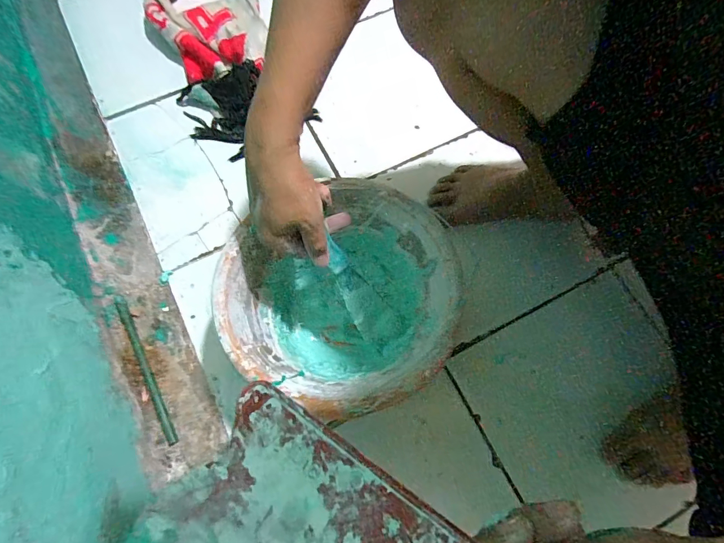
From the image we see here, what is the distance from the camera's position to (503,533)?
0.168 meters

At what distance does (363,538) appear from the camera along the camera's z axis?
7.21 inches

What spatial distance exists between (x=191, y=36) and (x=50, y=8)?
32.1cm

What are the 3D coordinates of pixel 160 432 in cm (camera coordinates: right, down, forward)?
(-26.6, 21.2, 52.3)

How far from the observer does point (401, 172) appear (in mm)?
635

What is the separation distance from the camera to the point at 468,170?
0.617 metres

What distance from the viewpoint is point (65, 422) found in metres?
0.378

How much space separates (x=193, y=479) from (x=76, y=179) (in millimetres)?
582

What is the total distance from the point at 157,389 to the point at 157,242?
0.216 meters

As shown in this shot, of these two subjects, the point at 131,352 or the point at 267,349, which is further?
the point at 131,352

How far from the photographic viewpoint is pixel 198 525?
8.59 inches

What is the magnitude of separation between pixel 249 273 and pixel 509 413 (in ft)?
1.306

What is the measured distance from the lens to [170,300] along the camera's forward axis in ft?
1.876

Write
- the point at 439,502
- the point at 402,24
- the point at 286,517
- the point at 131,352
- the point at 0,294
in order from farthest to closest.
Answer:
the point at 131,352 → the point at 439,502 → the point at 0,294 → the point at 402,24 → the point at 286,517

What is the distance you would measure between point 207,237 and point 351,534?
19.92 inches

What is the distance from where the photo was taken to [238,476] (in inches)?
8.74

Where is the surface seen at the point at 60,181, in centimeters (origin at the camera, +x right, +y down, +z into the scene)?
(-46.2, -13.8, 60.8)

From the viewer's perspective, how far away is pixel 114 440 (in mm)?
442

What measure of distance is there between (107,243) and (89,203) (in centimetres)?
7.2

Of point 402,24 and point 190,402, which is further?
point 190,402

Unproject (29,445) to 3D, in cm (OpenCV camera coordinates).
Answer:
(-27.3, 14.2, 32.5)

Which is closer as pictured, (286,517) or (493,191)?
(286,517)

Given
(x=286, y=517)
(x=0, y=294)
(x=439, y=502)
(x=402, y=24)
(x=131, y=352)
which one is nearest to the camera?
(x=286, y=517)
